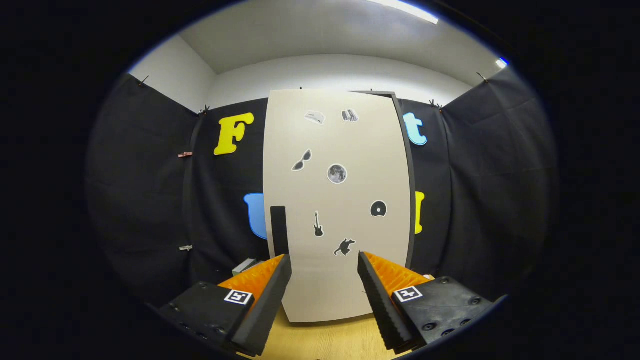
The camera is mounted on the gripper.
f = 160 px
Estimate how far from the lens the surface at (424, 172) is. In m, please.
0.904 m
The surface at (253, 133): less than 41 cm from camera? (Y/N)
N
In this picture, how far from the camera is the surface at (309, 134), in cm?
37.5 cm
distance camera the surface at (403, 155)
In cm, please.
38.2 cm
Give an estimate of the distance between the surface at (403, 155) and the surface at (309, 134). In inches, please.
9.6 in
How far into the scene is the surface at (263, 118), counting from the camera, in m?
0.904 m
